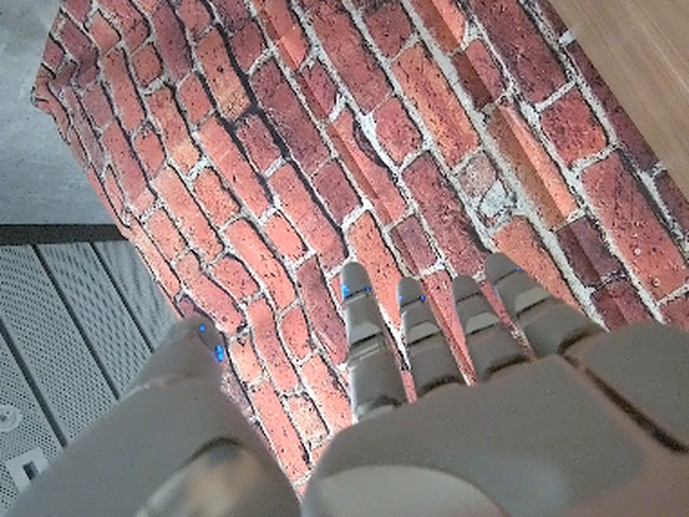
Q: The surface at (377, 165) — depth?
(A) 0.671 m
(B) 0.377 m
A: A
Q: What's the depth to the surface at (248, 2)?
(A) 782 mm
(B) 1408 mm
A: A
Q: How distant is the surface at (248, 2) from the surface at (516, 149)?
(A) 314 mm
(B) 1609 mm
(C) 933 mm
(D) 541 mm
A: D
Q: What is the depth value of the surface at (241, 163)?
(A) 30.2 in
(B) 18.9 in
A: A
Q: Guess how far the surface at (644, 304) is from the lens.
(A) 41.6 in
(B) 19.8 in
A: B
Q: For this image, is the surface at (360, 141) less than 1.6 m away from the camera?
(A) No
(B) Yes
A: B
